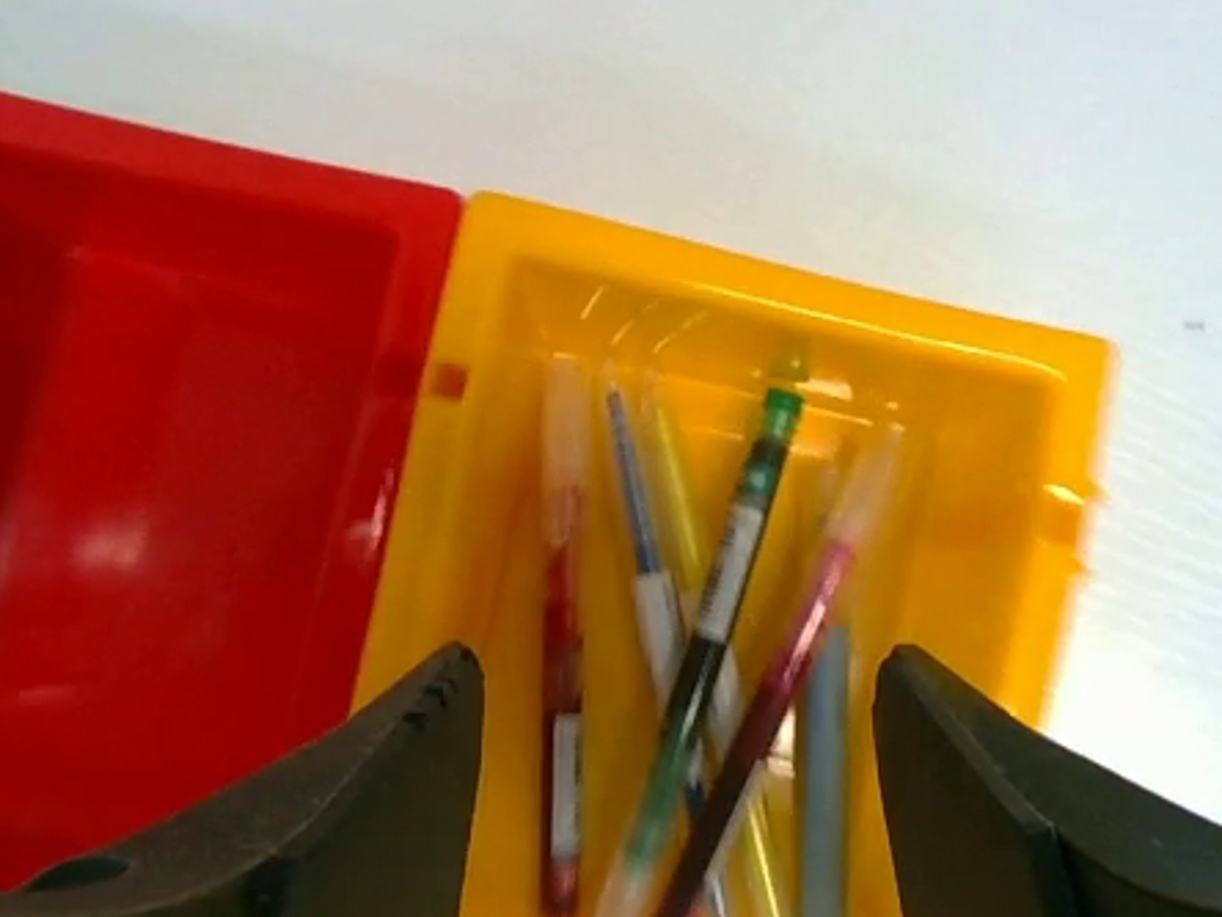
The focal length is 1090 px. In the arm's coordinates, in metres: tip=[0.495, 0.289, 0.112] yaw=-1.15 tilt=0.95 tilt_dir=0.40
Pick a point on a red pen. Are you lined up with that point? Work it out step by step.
Red pen: at (565, 392)
Where the gripper would land if it went straight down: (676, 655)
Gap right in the picture ≈ -0.025 m
Gap up in the picture ≈ 0.061 m
Picture right, in the arm's axes = (cos(yaw), sin(yaw)) = (cos(-1.15), sin(-1.15)) = (0.408, -0.913)
Picture up, in the arm's axes = (-sin(yaw), cos(yaw)) = (0.913, 0.408)
Move = gap right × picture right + gap up × picture up = -0.025 × (0.408, -0.913) + 0.061 × (0.913, 0.408) = (0.045, 0.048) m
Goal = tip + move = (0.495, 0.289) + (0.045, 0.048) = (0.540, 0.337) m
Length of the move = √(0.045² + 0.048²) = 0.066 m
Lined up (within 0.02 m)? 0.066 ≥ 0.02, so no
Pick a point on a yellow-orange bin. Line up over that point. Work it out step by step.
Yellow-orange bin: at (970, 565)
Where the gripper would land if it went straight down: (676, 655)
Gap right in the picture ≈ 0.057 m
Gap up in the picture ≈ 0.018 m
Picture right, in the arm's axes = (cos(yaw), sin(yaw)) = (cos(-1.15), sin(-1.15)) = (0.408, -0.913)
Picture up, in the arm's axes = (-sin(yaw), cos(yaw)) = (0.913, 0.408)
Move = gap right × picture right + gap up × picture up = 0.057 × (0.408, -0.913) + 0.018 × (0.913, 0.408) = (0.040, -0.045) m
Goal = tip + move = (0.495, 0.289) + (0.040, -0.045) = (0.535, 0.244) m
Length of the move = √(0.040² + (-0.045)²) = 0.060 m
Lined up before moving (within 0.02 m)? 0.060 ≥ 0.02, so no
